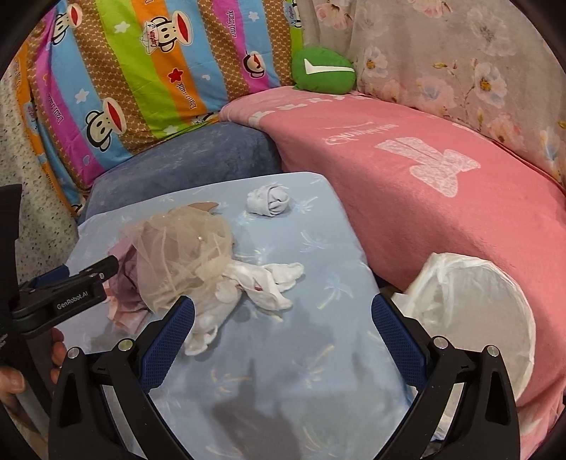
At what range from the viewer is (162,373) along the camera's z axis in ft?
0.223

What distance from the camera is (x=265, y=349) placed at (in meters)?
0.214

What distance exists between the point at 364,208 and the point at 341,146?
149 mm

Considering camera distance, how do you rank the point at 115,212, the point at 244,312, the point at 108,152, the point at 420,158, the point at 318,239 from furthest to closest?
the point at 108,152
the point at 115,212
the point at 420,158
the point at 318,239
the point at 244,312

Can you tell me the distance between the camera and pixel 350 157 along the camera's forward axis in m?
0.425

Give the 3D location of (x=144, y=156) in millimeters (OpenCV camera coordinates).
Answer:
(-587, -341, 740)

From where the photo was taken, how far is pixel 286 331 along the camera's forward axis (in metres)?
0.227

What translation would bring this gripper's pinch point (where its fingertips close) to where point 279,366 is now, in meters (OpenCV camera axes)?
(-0.006, 0.096, 0.070)

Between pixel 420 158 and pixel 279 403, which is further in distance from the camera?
pixel 420 158

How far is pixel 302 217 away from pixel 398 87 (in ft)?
3.120

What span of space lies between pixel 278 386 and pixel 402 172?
0.389 meters

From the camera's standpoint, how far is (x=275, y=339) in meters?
0.221

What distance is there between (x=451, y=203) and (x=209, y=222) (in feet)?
1.262

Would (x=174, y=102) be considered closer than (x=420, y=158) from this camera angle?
No

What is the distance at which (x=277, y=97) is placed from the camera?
88.0cm

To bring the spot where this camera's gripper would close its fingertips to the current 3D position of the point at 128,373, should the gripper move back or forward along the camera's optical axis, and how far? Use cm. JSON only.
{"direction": "back", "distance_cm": 8.1}

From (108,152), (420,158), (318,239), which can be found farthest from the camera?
(108,152)

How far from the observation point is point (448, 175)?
0.346 m

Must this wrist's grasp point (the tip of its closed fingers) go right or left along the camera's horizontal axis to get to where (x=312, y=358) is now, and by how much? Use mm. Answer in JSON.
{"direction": "right", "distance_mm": 28}

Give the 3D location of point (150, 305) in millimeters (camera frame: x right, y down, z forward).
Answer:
(-130, 65, 177)

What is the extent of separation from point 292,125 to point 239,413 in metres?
0.662

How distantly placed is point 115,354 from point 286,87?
1.260 m

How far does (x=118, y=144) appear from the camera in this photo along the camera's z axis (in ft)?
2.190

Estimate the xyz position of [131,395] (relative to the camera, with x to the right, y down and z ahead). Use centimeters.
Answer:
(-4.6, 4.7, 4.0)

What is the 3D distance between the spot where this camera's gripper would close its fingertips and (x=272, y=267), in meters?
0.132

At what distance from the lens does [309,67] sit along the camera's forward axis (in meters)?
0.895

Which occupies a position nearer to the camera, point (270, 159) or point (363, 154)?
point (363, 154)
